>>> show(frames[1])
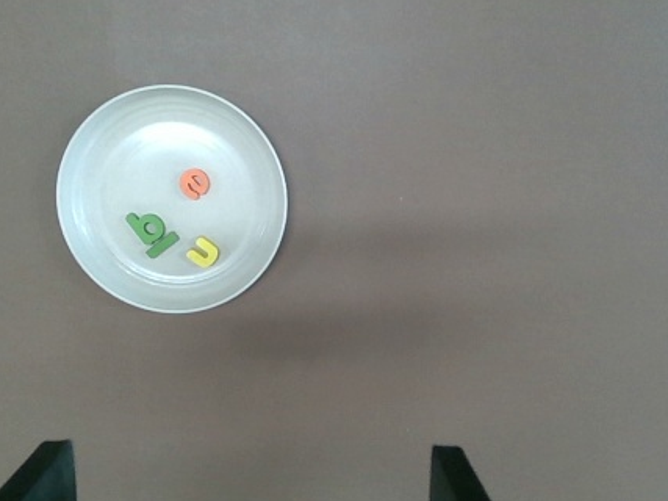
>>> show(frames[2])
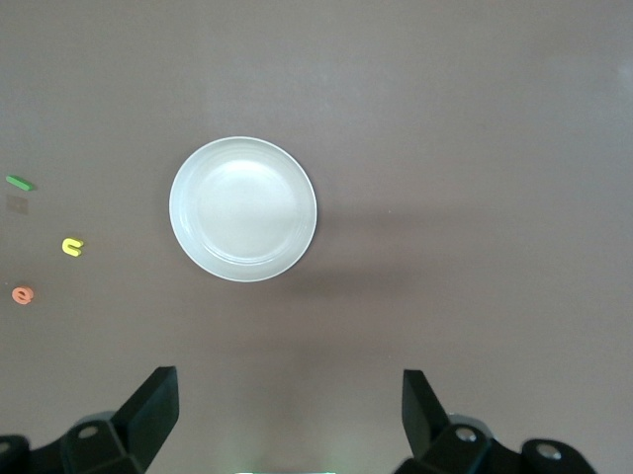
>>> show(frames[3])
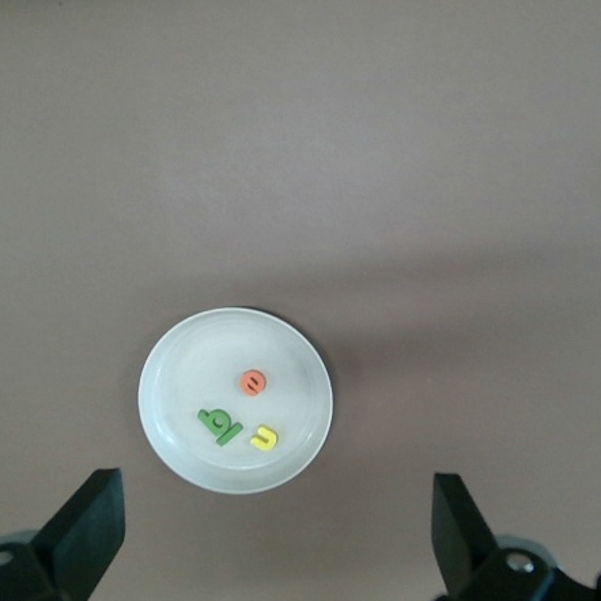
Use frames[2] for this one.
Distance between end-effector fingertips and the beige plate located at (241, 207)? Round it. 16 inches.
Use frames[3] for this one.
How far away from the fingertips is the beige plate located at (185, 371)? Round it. 16 inches.
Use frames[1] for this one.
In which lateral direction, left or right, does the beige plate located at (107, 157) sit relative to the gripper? Left.
